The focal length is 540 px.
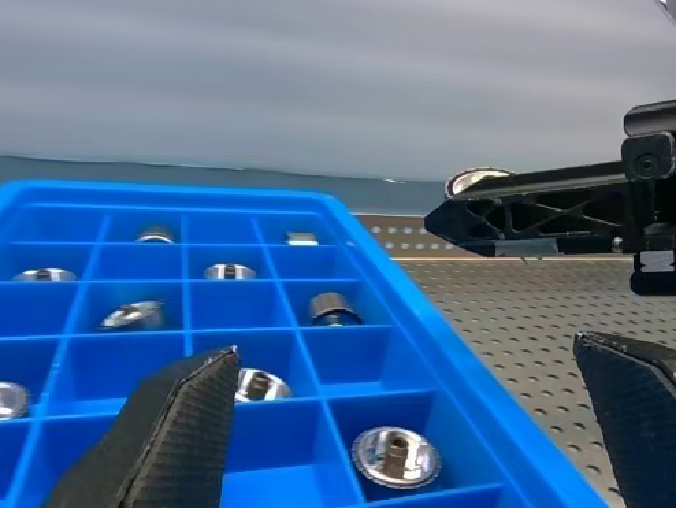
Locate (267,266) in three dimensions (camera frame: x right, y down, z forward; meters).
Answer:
(-0.043, 0.008, 0.330)

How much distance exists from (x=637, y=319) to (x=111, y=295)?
438 millimetres

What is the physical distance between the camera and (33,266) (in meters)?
0.303

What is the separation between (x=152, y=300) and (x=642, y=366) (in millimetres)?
243

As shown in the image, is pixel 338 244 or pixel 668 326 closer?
pixel 338 244

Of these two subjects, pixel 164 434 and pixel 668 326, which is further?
pixel 668 326

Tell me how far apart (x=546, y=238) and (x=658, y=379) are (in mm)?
121

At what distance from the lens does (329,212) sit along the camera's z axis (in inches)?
15.19

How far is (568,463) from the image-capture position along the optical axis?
172 mm

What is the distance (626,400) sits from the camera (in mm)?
84

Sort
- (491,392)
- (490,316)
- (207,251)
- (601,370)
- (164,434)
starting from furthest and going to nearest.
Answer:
1. (490,316)
2. (207,251)
3. (491,392)
4. (601,370)
5. (164,434)

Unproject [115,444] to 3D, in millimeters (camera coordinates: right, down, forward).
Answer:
(-28, 24, 68)

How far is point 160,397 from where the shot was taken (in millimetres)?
77

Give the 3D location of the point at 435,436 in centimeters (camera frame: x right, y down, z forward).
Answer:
(4.2, 7.8, 22.5)

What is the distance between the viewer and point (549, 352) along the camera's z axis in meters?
0.405

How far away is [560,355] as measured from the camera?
0.405 metres

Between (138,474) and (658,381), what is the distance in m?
0.071

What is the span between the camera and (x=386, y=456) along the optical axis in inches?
8.31

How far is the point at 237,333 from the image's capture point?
248mm

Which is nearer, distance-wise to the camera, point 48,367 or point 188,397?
point 188,397

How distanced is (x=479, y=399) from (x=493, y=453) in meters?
0.020

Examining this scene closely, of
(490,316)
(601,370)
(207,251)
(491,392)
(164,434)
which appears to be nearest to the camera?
(164,434)
